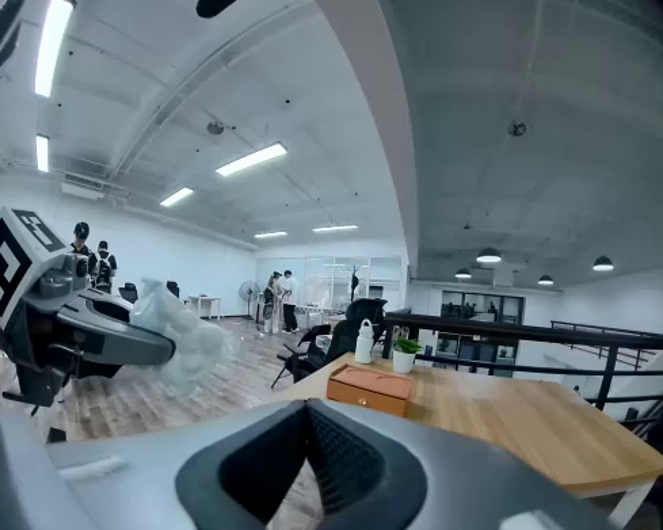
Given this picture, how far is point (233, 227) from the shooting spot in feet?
20.80

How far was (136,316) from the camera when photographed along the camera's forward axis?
0.13 m

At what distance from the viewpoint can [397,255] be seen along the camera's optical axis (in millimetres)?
5631

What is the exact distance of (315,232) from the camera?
21.674ft

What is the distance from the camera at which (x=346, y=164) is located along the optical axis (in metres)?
4.02

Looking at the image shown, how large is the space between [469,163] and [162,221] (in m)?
7.18

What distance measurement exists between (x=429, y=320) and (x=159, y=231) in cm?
638.3

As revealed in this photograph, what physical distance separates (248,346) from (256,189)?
3.79 meters

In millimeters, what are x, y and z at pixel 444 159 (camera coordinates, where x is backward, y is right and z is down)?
(-3217, 1923, -1828)

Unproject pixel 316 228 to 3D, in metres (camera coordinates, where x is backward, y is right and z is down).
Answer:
(-6.034, -0.427, -1.082)

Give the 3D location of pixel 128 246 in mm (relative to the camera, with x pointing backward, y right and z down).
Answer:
(-3734, -5037, -690)

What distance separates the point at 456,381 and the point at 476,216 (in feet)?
17.21

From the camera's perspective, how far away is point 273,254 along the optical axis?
257.87 inches

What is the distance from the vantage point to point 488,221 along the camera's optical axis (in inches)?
184.05

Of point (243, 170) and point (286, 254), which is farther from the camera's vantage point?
point (286, 254)

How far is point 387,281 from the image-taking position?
18.544 ft

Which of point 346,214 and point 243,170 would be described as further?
point 346,214

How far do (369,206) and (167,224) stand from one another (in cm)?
565.3

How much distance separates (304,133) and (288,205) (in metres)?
2.69

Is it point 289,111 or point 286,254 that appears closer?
point 289,111

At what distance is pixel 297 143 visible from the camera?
3.44 metres

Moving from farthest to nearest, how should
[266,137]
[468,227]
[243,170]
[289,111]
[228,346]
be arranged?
[468,227] → [243,170] → [266,137] → [289,111] → [228,346]

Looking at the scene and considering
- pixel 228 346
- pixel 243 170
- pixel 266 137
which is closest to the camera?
pixel 228 346
